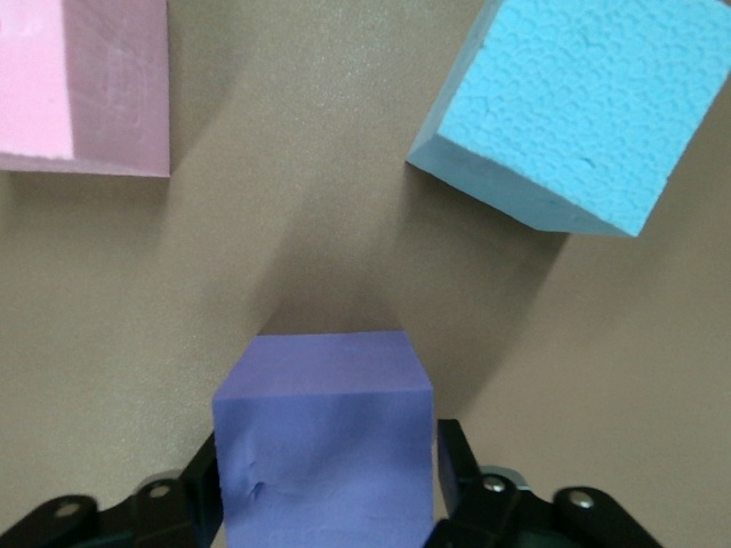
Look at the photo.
Compared with the jaws, the pink block at <85, 109> is off to the left.
To face the light blue block at <572, 103> head-on, the hand should translate 6 cm to the right and 11 cm up.
The gripper-frame move from the fingertips to the purple block at <323, 417> is 0 cm to the left, 3 cm up and 4 cm back.
On the wrist cam picture, the pink block at <85, 109> is away from where the fingers aim, vertically, by 11 cm up.
